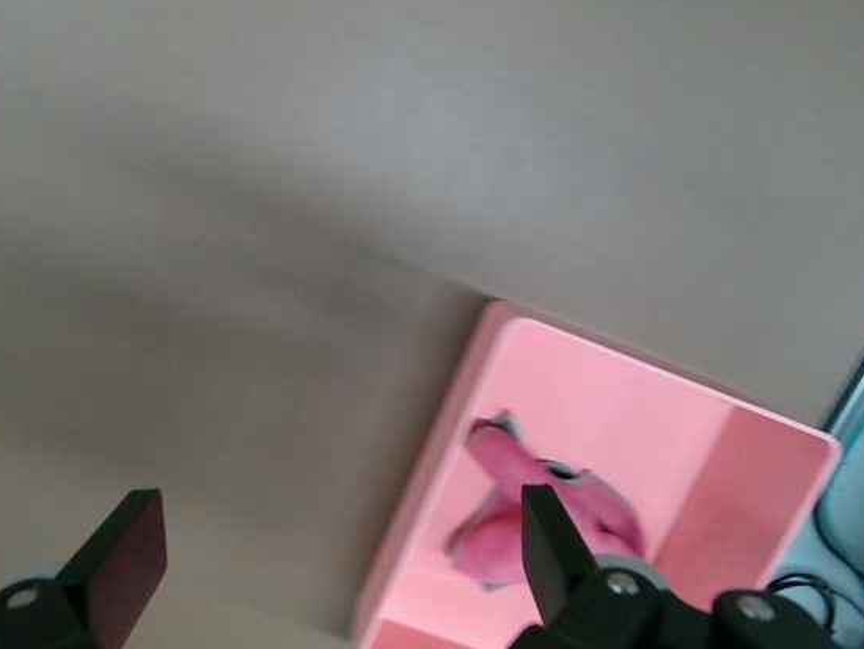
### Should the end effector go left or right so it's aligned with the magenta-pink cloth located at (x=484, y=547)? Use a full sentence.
To bring the tool in line with the magenta-pink cloth located at (x=484, y=547), nudge it right.

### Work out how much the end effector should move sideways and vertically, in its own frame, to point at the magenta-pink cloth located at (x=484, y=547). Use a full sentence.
Move the gripper 91 mm to the right and 189 mm down.

